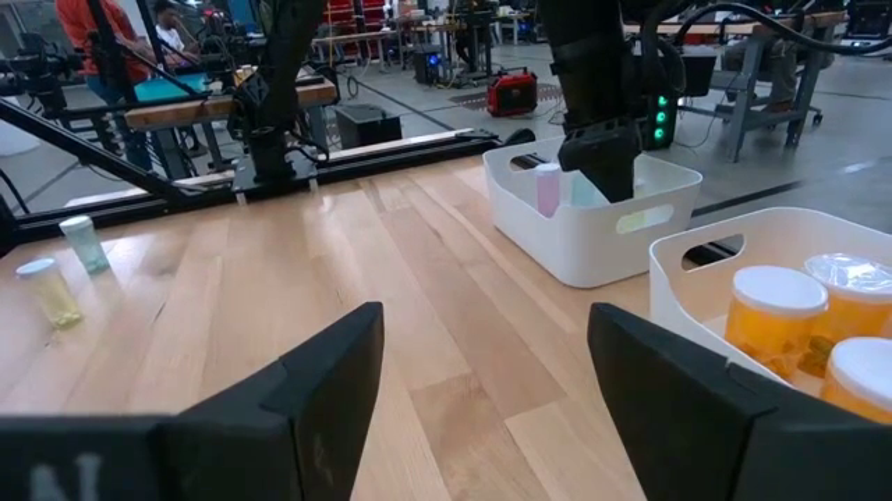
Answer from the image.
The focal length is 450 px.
Estimate how much forward motion is left before the fingertips draw even with the white bin at 587,245. Measure in cm. 25.4cm
